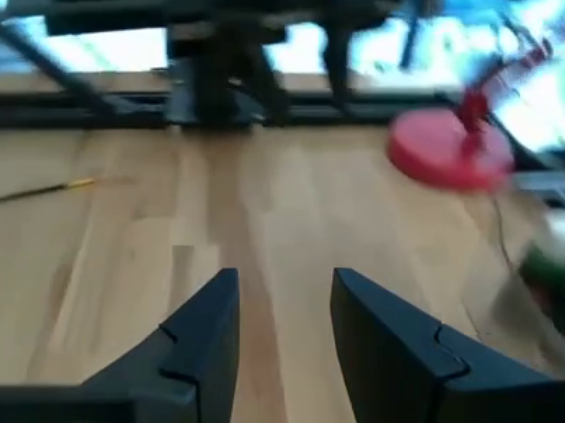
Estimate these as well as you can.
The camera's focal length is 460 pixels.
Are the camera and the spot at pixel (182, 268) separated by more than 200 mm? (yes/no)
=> Yes.
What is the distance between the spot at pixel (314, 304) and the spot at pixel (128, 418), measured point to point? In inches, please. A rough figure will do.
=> 14 in.
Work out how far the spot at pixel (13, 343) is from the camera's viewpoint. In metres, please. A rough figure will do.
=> 0.33 m.
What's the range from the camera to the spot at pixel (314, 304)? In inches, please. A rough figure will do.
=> 15 in.
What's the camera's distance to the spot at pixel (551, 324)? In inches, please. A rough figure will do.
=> 13 in.
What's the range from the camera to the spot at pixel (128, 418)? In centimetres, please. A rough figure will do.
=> 3 cm.
